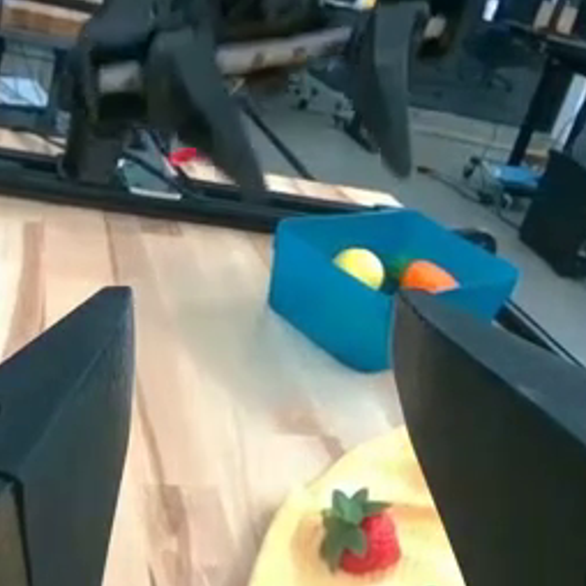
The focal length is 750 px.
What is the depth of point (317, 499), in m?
0.384
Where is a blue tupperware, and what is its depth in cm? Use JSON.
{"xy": [340, 310], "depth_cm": 53.4}
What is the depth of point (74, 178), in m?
0.686
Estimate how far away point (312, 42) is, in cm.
35.4
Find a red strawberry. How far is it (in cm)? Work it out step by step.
Location: (361, 538)
Edge pixels: (324, 531), (395, 531)
Size in pixels = 395 − 324 = 71 px
Physical size ≈ 3.3 cm
Depth = focal length × physical size ÷ size in pixels = 750 × 3.3 ÷ 71 = 34.9 cm
